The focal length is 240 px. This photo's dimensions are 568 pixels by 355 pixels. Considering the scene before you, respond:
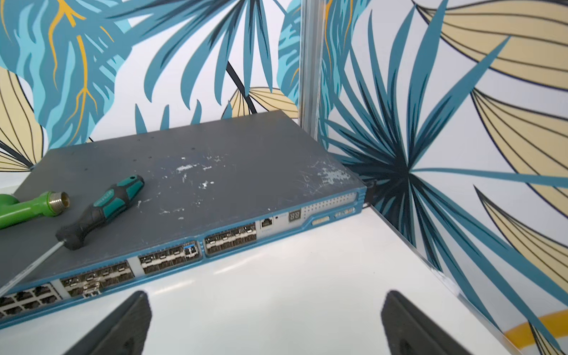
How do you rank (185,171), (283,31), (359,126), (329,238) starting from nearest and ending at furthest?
(329,238) → (185,171) → (359,126) → (283,31)

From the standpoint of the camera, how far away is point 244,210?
0.281 meters

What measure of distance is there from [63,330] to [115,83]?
1.166 ft

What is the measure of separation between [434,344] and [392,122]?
0.318 metres

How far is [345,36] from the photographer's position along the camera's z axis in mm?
403

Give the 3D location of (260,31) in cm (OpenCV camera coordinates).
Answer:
(-4.7, -26.1, 44.9)

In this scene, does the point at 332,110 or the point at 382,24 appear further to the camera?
the point at 332,110

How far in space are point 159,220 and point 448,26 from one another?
1.173 ft

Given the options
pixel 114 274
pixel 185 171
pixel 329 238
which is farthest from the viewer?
pixel 185 171

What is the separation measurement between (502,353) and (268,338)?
0.190 metres

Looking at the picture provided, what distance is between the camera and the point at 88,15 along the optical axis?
1.123 feet

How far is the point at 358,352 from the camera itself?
21.3 cm

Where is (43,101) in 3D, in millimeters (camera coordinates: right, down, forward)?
(-406, -119, 368)

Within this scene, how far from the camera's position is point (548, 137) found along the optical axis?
203 millimetres

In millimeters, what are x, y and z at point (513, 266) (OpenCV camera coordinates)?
(215, 77, 250)

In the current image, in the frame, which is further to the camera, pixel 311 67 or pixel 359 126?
pixel 311 67

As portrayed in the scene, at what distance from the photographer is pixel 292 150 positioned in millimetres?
390

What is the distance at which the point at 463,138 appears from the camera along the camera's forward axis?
262 mm

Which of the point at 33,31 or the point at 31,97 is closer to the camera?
the point at 33,31

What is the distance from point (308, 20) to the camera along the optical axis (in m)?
0.454

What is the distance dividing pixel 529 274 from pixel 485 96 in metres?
0.154

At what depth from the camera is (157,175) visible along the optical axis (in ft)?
1.095

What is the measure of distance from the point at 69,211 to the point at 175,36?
308 mm
